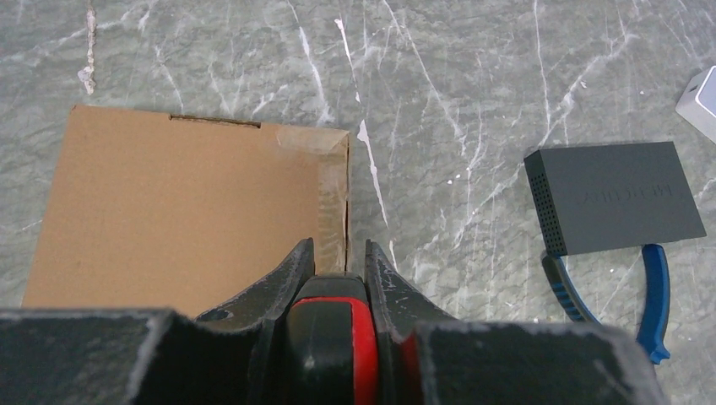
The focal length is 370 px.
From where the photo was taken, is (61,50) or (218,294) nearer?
(218,294)

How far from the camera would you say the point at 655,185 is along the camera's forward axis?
1.151 ft

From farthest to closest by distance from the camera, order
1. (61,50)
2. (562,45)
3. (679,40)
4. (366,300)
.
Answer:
(679,40) → (562,45) → (61,50) → (366,300)

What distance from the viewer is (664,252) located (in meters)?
0.34

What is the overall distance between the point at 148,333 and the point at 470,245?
0.32 metres

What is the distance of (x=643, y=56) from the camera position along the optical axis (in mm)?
429

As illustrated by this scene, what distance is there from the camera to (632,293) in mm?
344

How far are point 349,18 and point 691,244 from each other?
0.42 metres

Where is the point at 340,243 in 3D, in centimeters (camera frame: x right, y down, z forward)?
(-1.1, 2.5, 23.8)

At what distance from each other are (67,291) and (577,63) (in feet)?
1.66

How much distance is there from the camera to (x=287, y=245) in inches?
9.20

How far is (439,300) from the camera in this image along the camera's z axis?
0.31 m

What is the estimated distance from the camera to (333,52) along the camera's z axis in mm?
351

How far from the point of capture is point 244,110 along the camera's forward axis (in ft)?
1.05

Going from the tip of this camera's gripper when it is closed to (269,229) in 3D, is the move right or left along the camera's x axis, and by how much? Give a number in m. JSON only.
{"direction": "left", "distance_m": 0.050}

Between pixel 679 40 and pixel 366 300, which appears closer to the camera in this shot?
pixel 366 300

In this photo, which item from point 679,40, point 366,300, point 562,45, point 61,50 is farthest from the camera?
point 679,40

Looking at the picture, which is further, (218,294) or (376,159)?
(376,159)

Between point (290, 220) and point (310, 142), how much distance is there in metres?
0.06

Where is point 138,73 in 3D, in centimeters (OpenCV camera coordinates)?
(-18.8, -11.3, 31.1)

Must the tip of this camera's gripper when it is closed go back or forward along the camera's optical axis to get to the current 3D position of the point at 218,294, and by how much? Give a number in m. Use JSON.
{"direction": "forward", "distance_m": 0.071}

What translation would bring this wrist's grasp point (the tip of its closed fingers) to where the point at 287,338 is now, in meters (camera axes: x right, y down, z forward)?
(-0.009, 0.011, -0.072)

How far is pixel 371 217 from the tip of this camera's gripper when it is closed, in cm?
16.8

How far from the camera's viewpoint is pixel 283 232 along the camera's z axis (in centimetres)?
23.5

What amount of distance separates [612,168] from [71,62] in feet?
1.62

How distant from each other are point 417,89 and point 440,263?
171mm

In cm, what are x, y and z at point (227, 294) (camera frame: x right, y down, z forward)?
(-7.9, 5.5, 22.1)
